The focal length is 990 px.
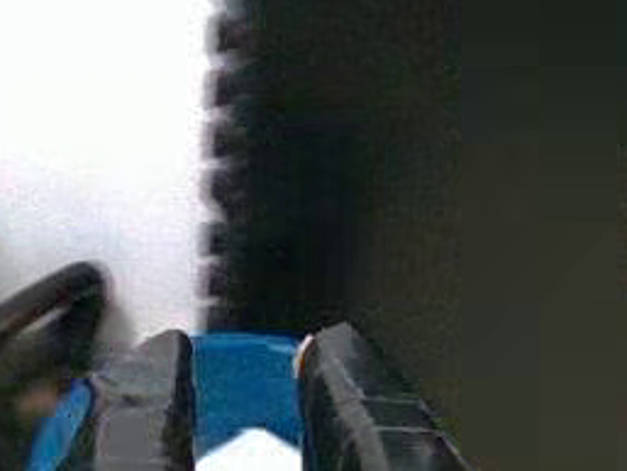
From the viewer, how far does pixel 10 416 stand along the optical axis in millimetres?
923

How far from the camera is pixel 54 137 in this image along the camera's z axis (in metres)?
0.943

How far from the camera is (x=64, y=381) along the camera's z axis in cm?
98.4

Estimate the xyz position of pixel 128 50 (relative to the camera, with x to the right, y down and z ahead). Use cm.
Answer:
(-17.2, -17.1, 89.9)

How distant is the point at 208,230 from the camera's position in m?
0.985

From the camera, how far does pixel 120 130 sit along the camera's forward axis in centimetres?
94.4

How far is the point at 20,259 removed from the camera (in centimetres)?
102.0

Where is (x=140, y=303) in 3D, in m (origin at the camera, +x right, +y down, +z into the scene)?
(-0.190, 0.075, 1.067)

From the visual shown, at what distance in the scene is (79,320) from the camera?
3.203 ft

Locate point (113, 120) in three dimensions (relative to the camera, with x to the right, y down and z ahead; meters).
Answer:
(-0.193, -0.111, 0.937)

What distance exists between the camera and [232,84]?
824mm

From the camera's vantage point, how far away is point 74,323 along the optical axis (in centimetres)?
97.4
